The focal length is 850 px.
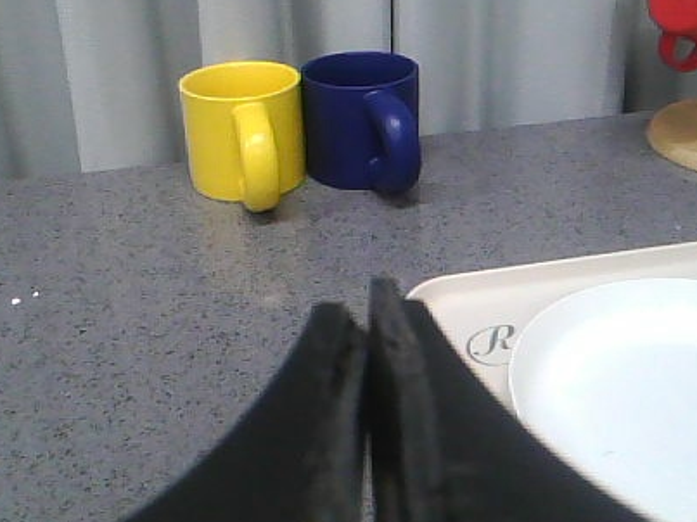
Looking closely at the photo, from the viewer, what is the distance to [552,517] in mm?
69

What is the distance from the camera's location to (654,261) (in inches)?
19.93

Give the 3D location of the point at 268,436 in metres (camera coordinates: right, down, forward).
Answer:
(-0.008, 0.017, 0.084)

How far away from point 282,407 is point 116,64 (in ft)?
1.982

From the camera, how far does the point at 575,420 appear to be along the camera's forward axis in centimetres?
40.2

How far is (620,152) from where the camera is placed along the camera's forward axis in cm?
65.7

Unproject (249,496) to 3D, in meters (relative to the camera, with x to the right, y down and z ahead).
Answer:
(-0.008, 0.019, 0.073)

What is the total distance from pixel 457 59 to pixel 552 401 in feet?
1.172

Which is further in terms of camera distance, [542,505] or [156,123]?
[156,123]

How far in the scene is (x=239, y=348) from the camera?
0.466 m

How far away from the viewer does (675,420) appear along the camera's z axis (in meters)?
0.397

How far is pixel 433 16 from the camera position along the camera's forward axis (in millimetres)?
653

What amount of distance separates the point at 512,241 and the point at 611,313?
4.16 inches

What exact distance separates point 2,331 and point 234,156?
0.189 meters

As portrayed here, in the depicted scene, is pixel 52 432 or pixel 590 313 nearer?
pixel 52 432

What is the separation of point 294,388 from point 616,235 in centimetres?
48.7

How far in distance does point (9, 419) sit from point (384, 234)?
0.251 m

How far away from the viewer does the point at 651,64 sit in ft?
2.358

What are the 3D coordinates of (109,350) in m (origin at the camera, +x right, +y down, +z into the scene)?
(-0.129, 0.047, 0.473)

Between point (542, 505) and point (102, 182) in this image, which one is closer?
point (542, 505)

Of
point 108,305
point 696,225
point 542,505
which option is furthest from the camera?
point 696,225

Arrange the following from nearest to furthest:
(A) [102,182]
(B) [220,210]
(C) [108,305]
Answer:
(C) [108,305] → (B) [220,210] → (A) [102,182]

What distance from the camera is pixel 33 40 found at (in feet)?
2.158
